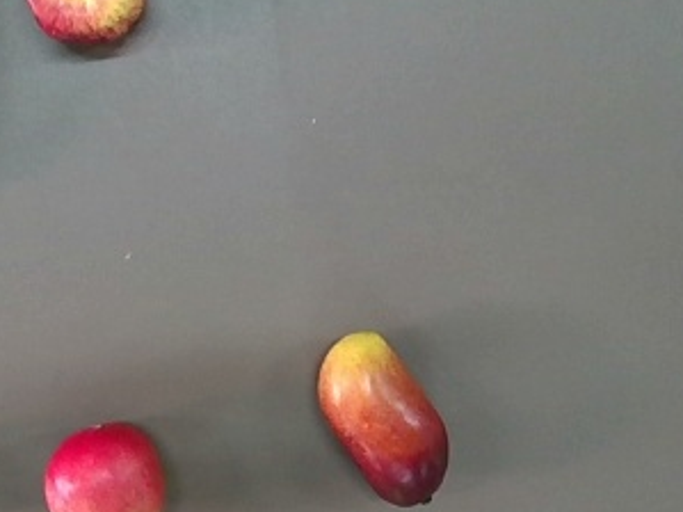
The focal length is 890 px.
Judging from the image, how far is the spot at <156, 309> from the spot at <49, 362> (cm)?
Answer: about 8.0 cm
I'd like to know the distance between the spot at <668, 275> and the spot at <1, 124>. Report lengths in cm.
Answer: about 45.0 cm
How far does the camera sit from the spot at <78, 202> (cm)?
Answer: about 55.8 cm
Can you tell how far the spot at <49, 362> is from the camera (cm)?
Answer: about 56.5 cm
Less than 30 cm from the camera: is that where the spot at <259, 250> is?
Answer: no
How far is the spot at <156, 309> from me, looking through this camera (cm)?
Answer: about 57.4 cm
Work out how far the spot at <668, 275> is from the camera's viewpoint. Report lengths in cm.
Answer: about 63.1 cm
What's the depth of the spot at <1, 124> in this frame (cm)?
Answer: about 54.4 cm
